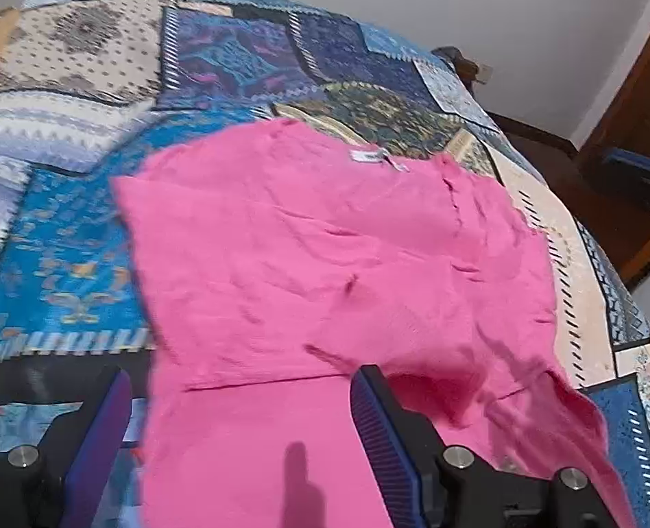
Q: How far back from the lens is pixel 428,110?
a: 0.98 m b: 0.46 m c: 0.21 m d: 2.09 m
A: b
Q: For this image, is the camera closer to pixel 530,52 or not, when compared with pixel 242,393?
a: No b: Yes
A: a
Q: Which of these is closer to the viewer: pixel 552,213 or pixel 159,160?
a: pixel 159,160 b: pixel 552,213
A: a
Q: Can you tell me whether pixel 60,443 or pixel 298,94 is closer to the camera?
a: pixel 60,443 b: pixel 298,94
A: a
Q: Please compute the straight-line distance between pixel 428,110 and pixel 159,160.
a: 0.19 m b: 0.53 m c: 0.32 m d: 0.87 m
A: c
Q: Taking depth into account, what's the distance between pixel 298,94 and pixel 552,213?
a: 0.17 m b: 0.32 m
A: b
